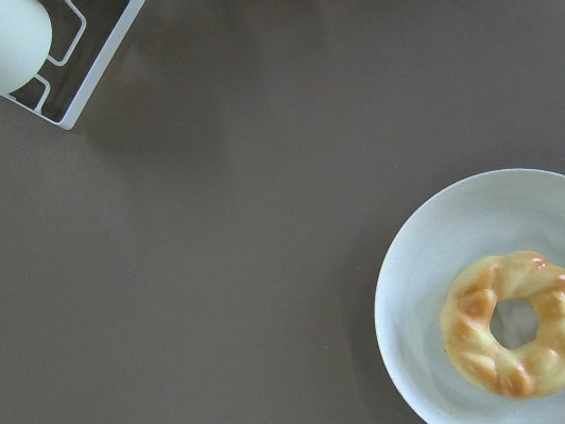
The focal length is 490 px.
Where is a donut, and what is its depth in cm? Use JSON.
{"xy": [536, 369], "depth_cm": 33.8}
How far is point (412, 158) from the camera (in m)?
0.382
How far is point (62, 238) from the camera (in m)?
0.400
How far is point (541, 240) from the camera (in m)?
0.367
